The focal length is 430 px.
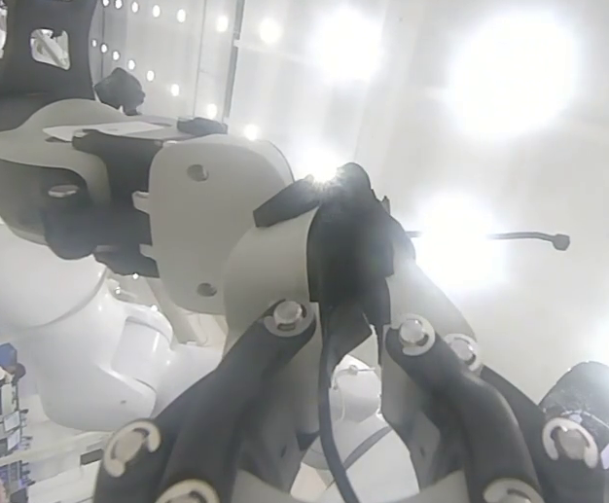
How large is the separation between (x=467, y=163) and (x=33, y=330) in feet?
14.377

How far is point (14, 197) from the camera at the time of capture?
0.158m

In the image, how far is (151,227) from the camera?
144mm

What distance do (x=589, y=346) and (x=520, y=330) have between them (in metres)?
0.589

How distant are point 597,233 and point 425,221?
68.19 inches

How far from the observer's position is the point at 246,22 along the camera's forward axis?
629.0cm

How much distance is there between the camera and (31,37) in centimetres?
19.9

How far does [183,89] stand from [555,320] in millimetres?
6112

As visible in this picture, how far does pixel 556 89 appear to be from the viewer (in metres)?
3.438

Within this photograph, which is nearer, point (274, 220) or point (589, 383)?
point (274, 220)

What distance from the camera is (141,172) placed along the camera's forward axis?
14.2cm

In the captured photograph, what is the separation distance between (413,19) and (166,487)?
5.232m

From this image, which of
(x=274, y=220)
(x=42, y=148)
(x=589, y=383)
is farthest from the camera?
(x=589, y=383)

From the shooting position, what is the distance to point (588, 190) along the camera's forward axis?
332.4cm

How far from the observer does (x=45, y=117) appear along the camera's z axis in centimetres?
17.7

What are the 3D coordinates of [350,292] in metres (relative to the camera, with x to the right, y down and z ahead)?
(0.014, 0.011, 0.118)

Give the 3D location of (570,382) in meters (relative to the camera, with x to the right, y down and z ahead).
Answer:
(0.388, 0.188, 0.593)

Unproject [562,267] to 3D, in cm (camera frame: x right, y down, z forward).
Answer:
(230.8, 13.1, 357.2)

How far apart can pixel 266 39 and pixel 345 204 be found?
665.6 centimetres

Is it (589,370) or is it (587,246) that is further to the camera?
(587,246)

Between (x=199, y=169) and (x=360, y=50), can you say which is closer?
(x=199, y=169)

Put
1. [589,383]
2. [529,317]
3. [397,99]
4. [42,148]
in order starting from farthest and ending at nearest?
[397,99], [529,317], [589,383], [42,148]

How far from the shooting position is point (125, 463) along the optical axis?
75 millimetres
